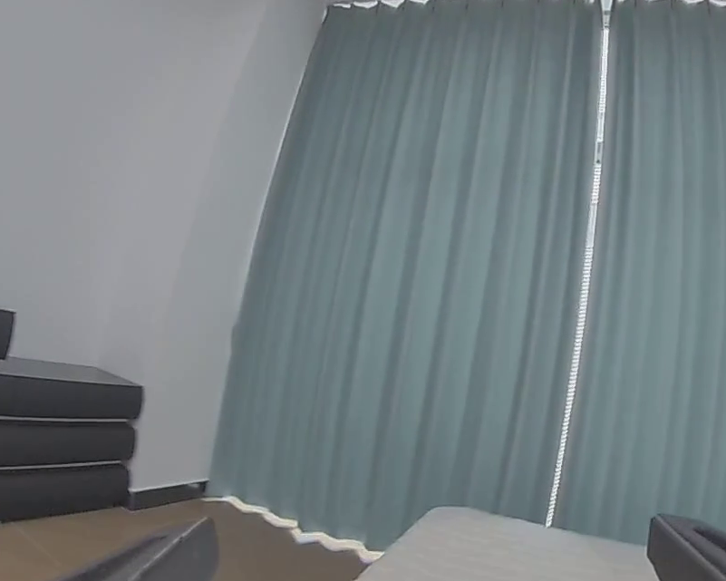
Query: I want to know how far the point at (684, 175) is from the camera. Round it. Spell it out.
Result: Five feet
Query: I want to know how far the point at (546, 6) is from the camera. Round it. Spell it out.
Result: Seven feet
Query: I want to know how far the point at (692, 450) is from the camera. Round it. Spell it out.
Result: Five feet
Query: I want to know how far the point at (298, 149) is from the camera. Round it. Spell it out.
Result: Eight feet
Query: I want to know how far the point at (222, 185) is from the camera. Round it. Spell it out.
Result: Seven feet
